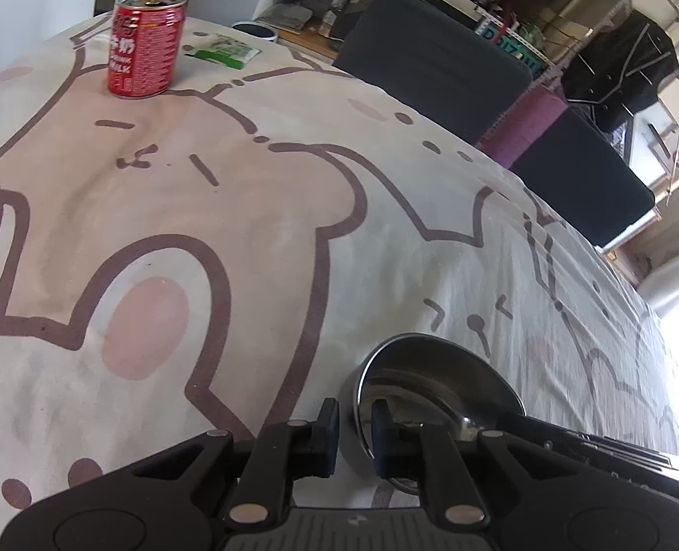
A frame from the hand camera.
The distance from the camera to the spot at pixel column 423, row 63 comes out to 669 millimeters.
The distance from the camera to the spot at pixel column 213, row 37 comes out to 360 millimeters.
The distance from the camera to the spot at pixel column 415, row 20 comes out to 596 millimeters.
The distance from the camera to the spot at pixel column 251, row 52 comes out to 367 millimeters.
